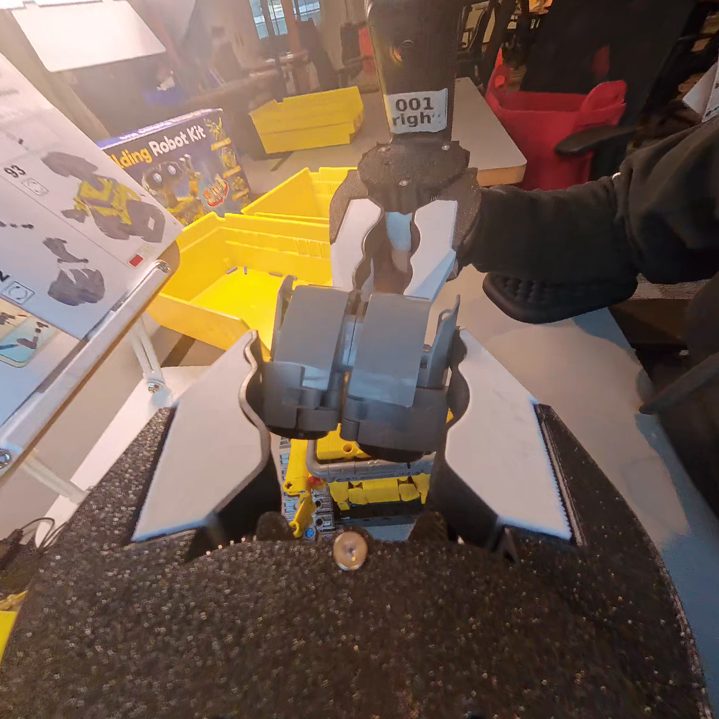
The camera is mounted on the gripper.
- Which object lies further away from the lens, the kit box at (182, 163) or the yellow tracked model at (369, 490)?
[1] the kit box
[2] the yellow tracked model
- 1
- Find the depth of the spot at pixel (309, 195).
[1] 0.654 m
[2] 0.318 m
[3] 0.222 m
[4] 0.456 m
- 1
- which one is more distant the spot at pixel (502, 484) or the white stand at (88, 346)
[1] the white stand at (88, 346)
[2] the spot at pixel (502, 484)
- 1
- Which object, the spot at pixel (473, 32) or the spot at pixel (645, 248), has more distance to the camera?
[1] the spot at pixel (645, 248)
[2] the spot at pixel (473, 32)
- 2
- Report the point-to-point distance between the kit box at (182, 163) and the yellow tracked model at (369, 490).
[1] 1.265 m
[2] 0.628 m
- 2
- How far into the scene is the spot at pixel (207, 16), counting from the camera?
[1] 0.544 m
[2] 0.286 m
- 1
- When you look at this picture and think about how far things are from the camera, which would you say is nearer, the spot at pixel (549, 61) or the spot at pixel (397, 496)?
[1] the spot at pixel (397, 496)
[2] the spot at pixel (549, 61)
- 1
- What is the direct line distance between the spot at pixel (549, 61) and the white stand at (88, 346)?
[1] 5.530 m
[2] 2.947 m
[3] 10.377 m
[4] 1.571 m
- 4
